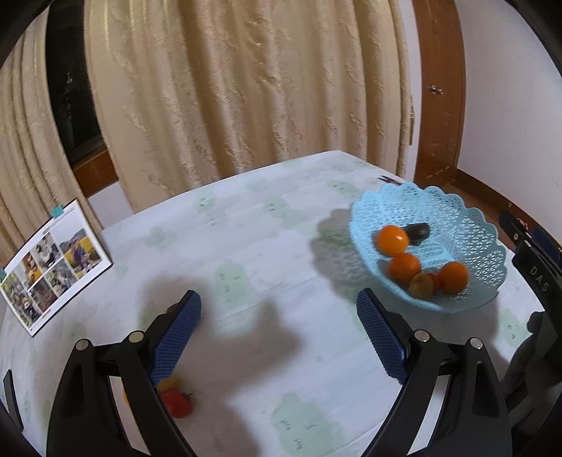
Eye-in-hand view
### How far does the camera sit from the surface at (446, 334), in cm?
The surface at (446, 334) sits about 15.6 centimeters away.

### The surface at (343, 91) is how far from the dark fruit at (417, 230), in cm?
About 68.3 centimeters.

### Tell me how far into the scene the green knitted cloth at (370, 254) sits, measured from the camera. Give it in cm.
This image doesn't seem to have a green knitted cloth in it.

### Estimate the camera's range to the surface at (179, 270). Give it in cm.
Roughly 28.4 centimeters from the viewpoint.

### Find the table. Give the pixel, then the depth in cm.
(246, 246), 30.7 centimeters

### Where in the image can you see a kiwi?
(420, 283)

